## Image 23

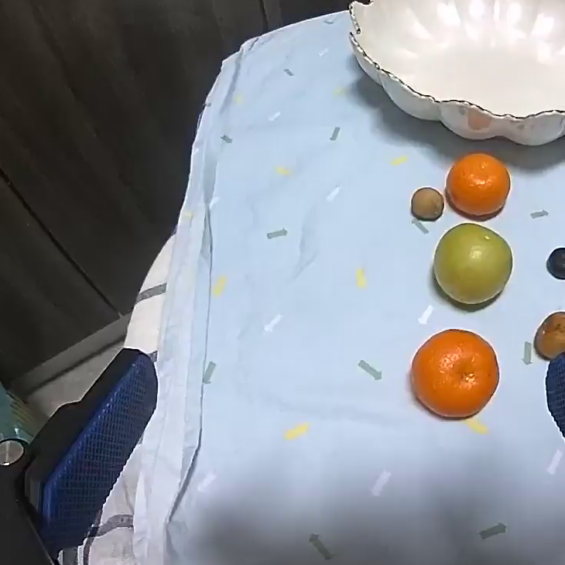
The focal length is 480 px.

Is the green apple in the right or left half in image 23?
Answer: Right.
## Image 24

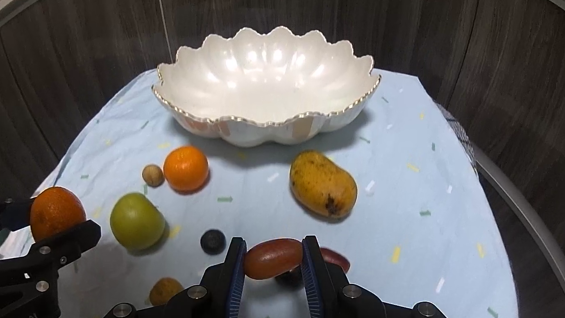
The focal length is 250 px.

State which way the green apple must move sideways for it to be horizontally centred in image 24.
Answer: Right.
